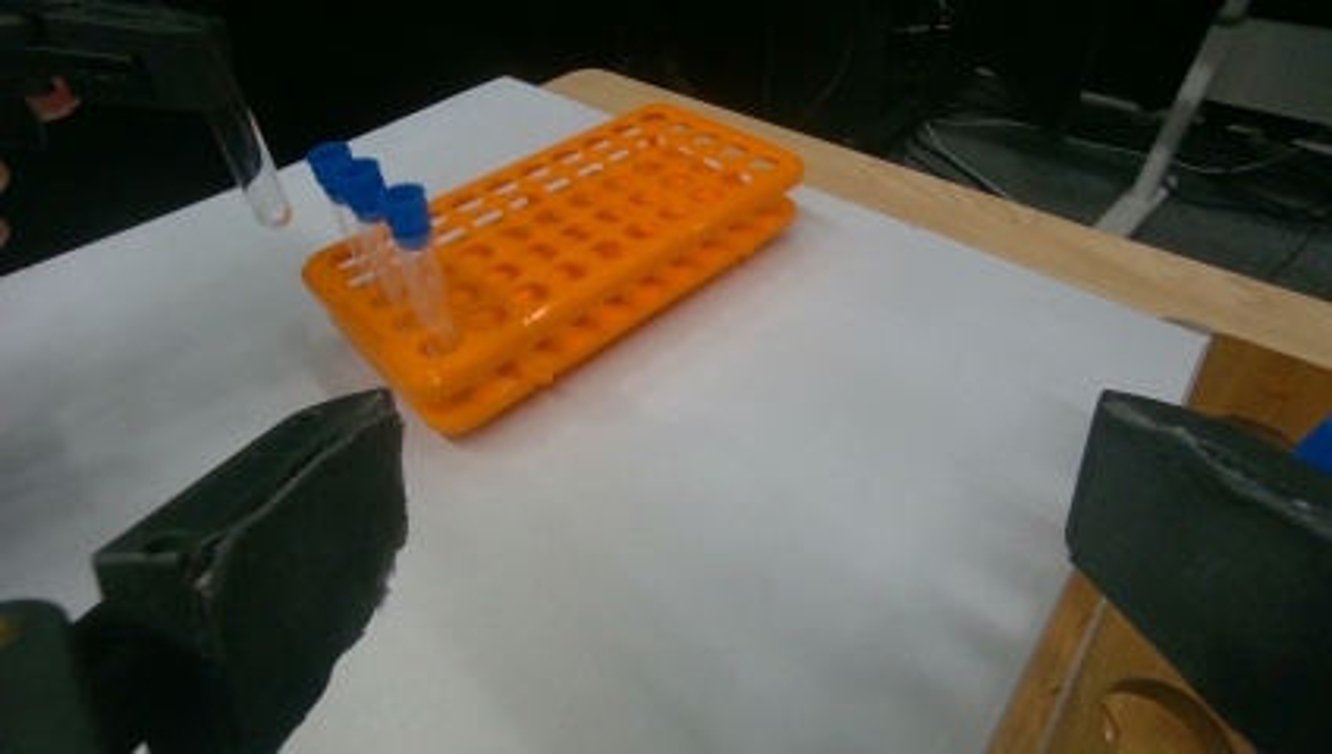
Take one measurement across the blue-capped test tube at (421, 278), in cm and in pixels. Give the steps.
Physical size ≈ 6.7 cm
Edges: (400, 183), (437, 349)
Apparent size = √((437 - 400)² + (349 - 183)²) = 170 px
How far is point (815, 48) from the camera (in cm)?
146.6
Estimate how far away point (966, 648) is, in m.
0.228
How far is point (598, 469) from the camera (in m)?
0.291
